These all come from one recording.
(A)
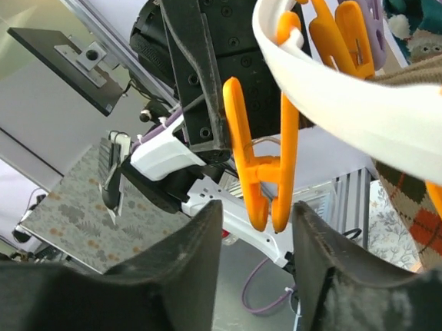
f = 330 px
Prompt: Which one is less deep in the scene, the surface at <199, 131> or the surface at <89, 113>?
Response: surface at <199, 131>

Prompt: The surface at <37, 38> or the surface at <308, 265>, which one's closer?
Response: surface at <308, 265>

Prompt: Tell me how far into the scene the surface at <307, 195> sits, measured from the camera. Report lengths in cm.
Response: 83.9

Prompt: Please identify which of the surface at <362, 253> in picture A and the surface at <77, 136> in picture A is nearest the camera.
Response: surface at <362, 253> in picture A

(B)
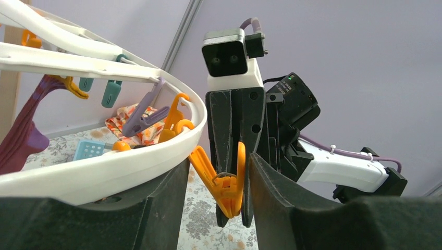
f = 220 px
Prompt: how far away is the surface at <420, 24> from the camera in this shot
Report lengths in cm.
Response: 60.9

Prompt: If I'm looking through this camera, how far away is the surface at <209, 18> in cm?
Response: 85.0

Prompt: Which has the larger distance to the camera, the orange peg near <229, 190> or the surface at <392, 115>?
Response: surface at <392, 115>

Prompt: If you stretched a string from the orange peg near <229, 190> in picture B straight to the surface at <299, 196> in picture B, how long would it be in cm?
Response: 7.7

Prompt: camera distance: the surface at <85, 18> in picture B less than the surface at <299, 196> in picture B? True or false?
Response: False.

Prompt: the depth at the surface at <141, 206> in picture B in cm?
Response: 6.3

